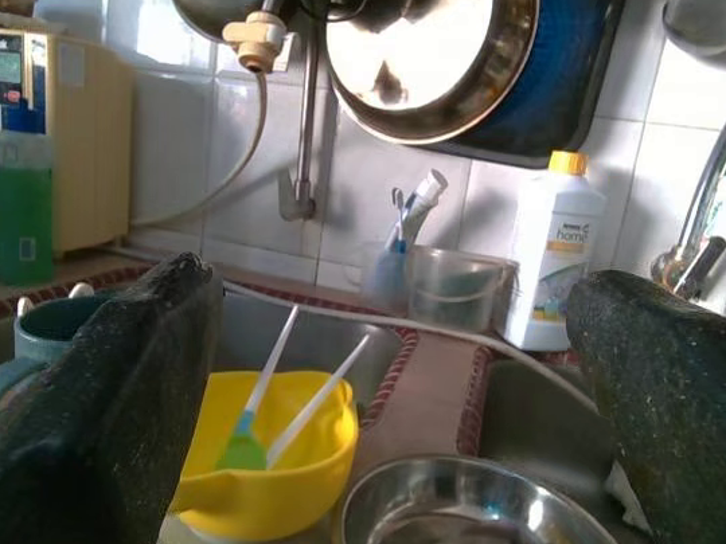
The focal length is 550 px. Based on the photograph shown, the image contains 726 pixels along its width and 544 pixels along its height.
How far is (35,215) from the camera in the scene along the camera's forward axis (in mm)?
594

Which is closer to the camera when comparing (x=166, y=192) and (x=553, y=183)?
(x=553, y=183)

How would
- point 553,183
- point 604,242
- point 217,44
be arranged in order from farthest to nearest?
point 217,44 → point 604,242 → point 553,183

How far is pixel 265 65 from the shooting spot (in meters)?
0.538

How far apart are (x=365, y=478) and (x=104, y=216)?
0.611m

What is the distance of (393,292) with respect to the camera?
68.5 cm

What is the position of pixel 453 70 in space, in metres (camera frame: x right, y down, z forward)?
(0.099, -0.219, 0.584)

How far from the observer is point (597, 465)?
24.31 inches

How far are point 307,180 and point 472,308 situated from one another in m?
0.279

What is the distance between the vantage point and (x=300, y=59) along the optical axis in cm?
71.8

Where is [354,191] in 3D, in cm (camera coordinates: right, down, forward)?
(-1.2, -11.0, 73.5)

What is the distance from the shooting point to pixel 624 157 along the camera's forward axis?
0.639 meters

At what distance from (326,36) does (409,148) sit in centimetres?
17.2

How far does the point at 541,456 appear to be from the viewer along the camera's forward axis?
25.03 inches

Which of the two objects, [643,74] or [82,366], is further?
[643,74]

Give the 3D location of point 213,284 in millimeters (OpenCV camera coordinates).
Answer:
(-27, 2, 97)

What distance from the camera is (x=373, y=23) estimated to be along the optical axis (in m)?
0.614

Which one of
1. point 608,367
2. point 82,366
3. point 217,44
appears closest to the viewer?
point 82,366

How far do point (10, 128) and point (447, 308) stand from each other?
1.705 ft

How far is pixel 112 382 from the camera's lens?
2.38 inches

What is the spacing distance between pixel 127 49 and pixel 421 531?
781 mm

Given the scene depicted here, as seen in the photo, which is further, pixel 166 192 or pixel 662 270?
pixel 166 192

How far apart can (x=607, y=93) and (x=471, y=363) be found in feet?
1.169
